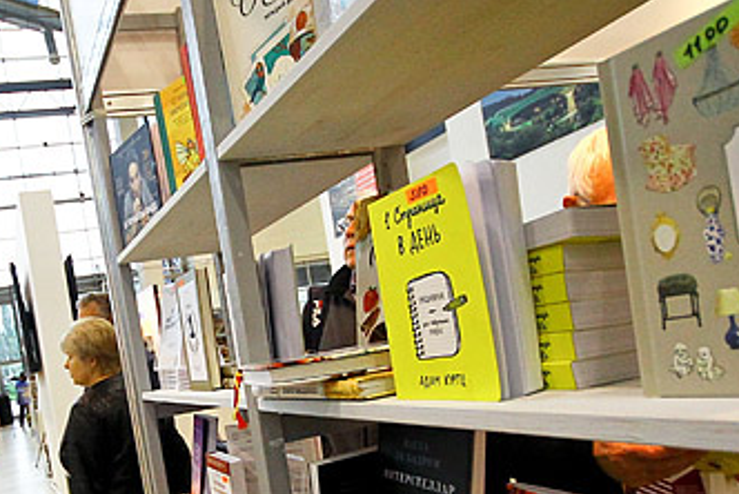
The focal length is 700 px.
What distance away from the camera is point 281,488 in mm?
1149

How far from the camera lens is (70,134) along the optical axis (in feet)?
53.7

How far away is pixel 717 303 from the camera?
0.65 m

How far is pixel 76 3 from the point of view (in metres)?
2.01

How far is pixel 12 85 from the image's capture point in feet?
51.3

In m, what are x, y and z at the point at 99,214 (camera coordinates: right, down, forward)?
(-0.80, -0.10, 1.99)

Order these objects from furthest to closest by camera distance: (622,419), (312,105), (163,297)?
(163,297)
(312,105)
(622,419)

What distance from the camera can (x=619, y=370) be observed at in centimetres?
85

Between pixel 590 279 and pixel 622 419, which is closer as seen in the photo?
pixel 622 419

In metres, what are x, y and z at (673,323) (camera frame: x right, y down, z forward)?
(0.24, 0.07, 0.68)

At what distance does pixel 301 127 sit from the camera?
3.91ft

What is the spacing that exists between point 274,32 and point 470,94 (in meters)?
0.35

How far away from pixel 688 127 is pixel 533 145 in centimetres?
629

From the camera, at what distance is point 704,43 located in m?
0.67

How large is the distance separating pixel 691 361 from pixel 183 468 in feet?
6.89

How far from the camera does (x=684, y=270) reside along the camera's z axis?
0.67m

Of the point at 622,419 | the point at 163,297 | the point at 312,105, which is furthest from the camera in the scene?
the point at 163,297

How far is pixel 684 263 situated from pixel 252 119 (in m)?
0.62

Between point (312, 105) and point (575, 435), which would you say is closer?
point (575, 435)

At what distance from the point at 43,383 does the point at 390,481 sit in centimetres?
631

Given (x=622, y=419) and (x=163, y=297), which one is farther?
(x=163, y=297)

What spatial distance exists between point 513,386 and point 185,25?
2.70 ft

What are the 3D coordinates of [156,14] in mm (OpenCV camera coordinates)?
(-633, -665, 2074)
